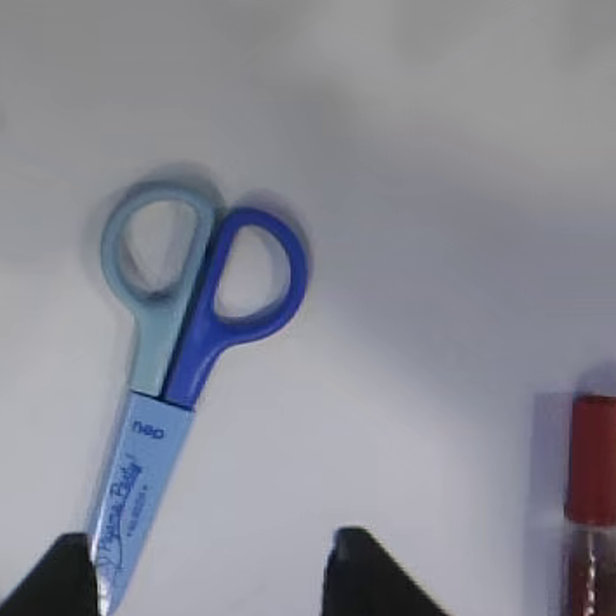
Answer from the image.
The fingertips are 10.8 centimetres off the table.
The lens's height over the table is 21.9 centimetres.
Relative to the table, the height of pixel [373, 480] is 0.0 centimetres.
